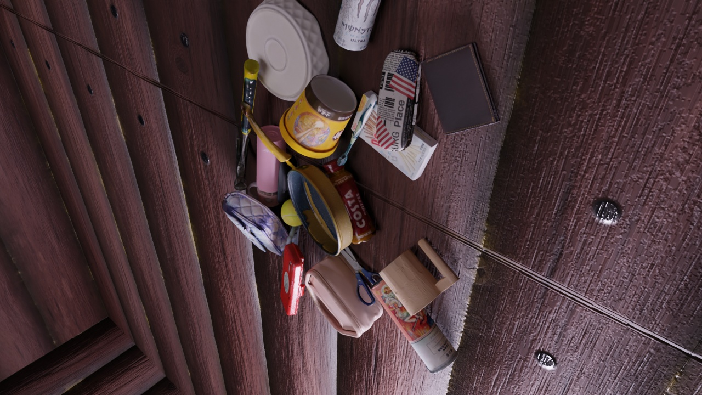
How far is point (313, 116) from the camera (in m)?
0.865
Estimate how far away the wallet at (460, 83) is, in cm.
75.8
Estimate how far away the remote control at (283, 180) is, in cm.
113.9
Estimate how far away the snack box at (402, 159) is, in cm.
88.2
